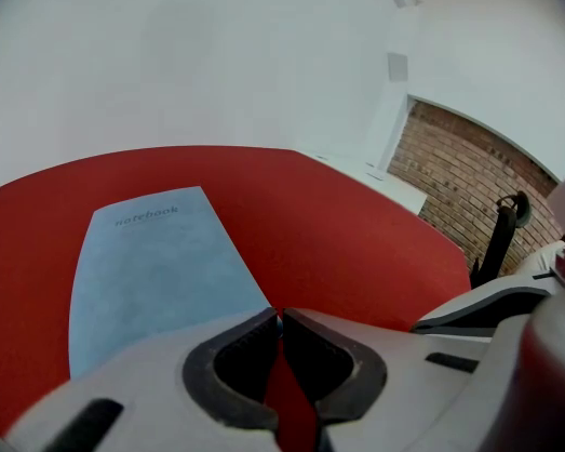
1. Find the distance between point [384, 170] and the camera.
127.8 cm.
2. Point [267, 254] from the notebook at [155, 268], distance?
10.8 cm.
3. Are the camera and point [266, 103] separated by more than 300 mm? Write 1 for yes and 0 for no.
1
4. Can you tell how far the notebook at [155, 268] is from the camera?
11.8 cm.
